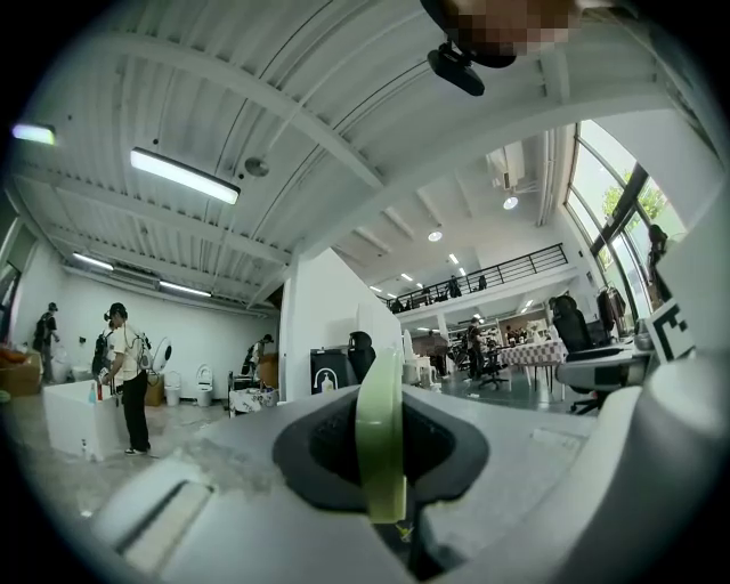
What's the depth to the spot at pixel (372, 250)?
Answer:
~321 in
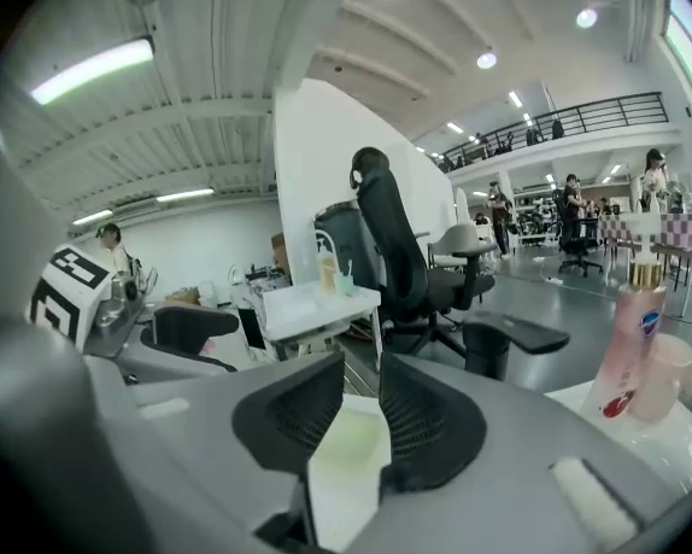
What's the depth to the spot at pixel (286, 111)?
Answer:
~50 in
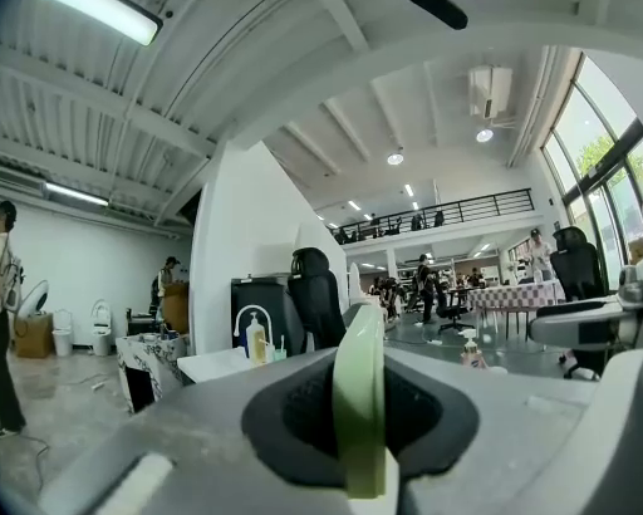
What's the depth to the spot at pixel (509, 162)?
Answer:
~160 in
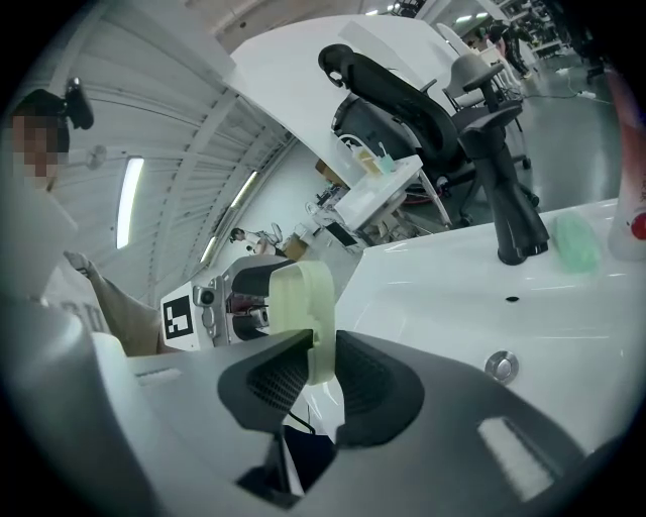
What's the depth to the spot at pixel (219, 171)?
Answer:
~103 in
